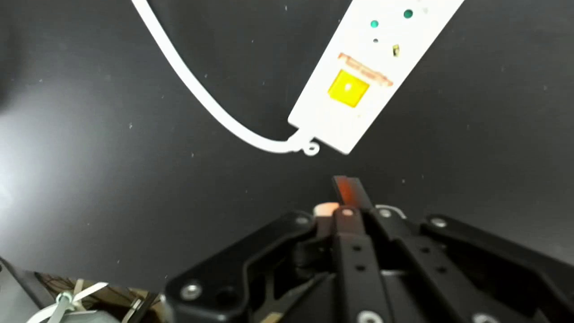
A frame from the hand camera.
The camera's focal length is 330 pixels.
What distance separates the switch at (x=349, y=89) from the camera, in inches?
8.7 in.
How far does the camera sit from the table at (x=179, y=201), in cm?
35.3 cm.
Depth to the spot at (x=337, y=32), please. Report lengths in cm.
20.2 cm.
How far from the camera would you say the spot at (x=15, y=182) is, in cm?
41.0 cm.
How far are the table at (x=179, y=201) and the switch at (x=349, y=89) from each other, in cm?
22.5 cm.
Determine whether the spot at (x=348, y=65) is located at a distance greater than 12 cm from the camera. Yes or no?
Yes.
